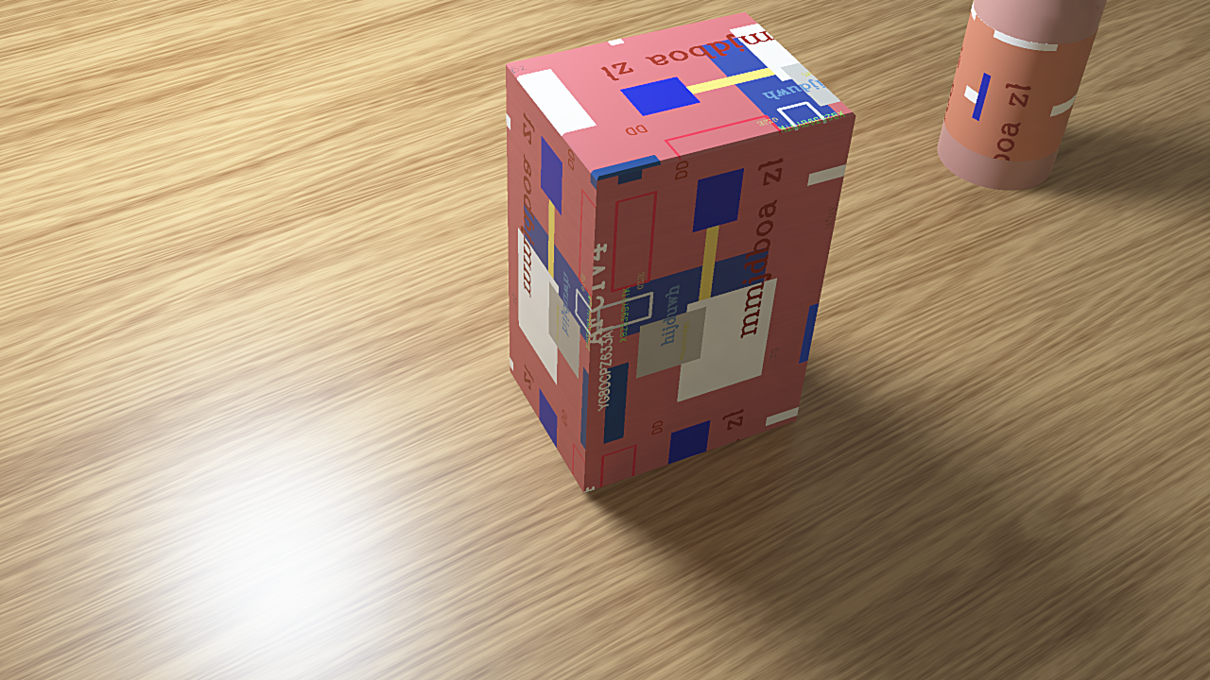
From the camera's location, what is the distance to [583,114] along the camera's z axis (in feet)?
1.215

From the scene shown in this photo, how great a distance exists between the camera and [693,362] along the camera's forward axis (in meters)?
0.416

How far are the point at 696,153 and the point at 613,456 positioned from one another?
0.373ft

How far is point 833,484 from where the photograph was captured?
442 mm

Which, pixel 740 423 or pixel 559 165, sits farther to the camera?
pixel 740 423

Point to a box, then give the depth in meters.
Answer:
(667, 240), 0.375 meters

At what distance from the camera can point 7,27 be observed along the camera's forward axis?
631 mm

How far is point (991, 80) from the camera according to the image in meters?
0.538

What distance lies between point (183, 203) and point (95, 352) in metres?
0.088

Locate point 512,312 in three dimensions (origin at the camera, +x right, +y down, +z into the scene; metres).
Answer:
(-0.031, -0.009, 0.451)

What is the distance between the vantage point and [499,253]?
20.59 inches

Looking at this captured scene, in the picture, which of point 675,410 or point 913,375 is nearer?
point 675,410

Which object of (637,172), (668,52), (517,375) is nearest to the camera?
(637,172)

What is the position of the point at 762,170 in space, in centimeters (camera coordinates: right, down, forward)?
(4.4, -4.7, 37.4)

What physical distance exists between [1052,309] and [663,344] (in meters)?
0.188

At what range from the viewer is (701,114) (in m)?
0.373

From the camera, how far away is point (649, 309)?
391mm

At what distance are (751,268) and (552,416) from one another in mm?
88
